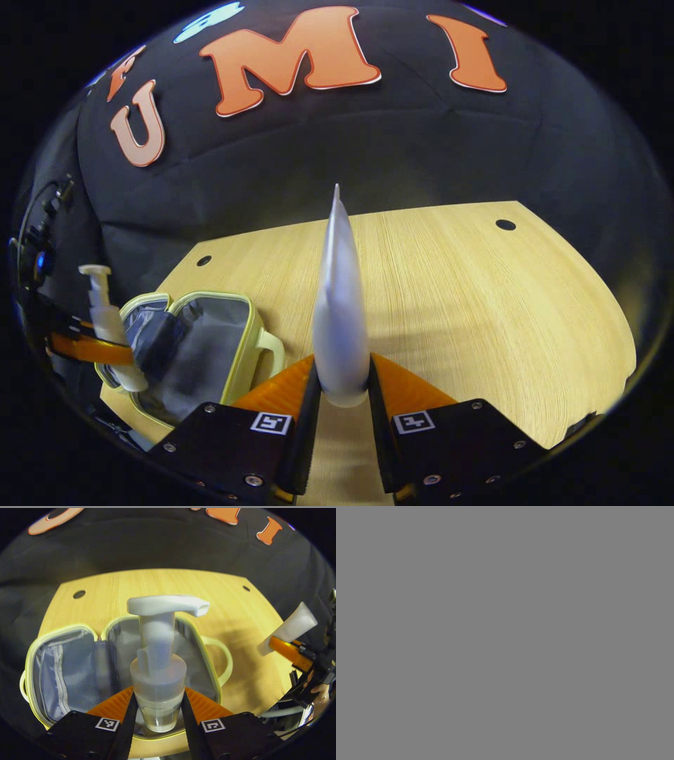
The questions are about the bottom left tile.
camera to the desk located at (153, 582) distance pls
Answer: 0.511 metres
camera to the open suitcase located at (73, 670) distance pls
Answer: 0.227 metres
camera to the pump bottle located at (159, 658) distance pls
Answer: 0.088 metres
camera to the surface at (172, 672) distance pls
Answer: 0.093 metres
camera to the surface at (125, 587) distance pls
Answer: 0.471 metres
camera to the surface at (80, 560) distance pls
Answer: 0.349 metres
